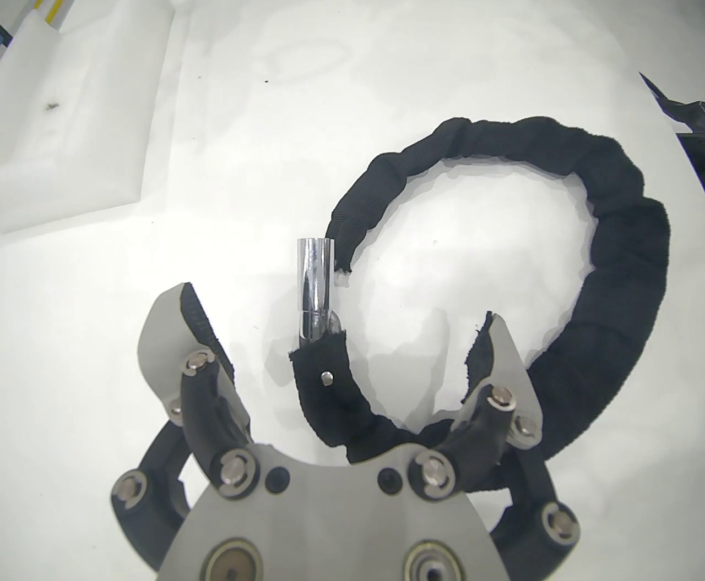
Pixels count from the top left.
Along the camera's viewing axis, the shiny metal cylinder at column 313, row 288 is 13.0 cm out.
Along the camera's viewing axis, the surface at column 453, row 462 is 6.2 cm out.
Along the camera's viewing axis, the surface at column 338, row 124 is 19.4 cm out.
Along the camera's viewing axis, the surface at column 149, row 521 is 5.7 cm out.
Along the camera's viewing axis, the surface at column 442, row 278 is 15.8 cm out.
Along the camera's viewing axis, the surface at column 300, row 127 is 19.7 cm out.
